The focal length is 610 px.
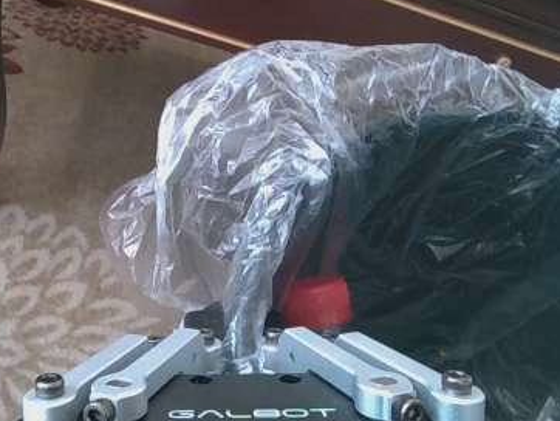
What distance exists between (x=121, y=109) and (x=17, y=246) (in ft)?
1.250

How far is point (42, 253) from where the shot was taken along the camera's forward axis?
705mm

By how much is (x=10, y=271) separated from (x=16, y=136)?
0.259 meters

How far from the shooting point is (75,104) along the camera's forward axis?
0.960 m

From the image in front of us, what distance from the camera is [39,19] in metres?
1.132

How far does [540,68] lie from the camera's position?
66.9 centimetres

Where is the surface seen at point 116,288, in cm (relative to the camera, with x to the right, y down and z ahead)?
(-19.3, 9.2, 70.7)

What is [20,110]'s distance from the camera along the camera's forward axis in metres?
0.890

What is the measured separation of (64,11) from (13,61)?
0.259 meters

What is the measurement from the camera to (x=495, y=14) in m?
0.621

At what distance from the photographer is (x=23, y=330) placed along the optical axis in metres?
0.619

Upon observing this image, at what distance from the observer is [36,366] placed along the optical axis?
0.596m

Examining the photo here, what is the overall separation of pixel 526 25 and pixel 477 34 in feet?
0.160

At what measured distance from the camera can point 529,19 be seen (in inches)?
24.75

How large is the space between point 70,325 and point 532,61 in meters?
0.564

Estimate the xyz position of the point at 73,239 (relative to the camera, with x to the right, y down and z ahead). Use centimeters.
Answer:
(-25.9, 3.6, 74.1)

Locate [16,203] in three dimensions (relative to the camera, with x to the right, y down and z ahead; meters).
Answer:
(-0.338, -0.009, 0.746)

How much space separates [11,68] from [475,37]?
2.378ft
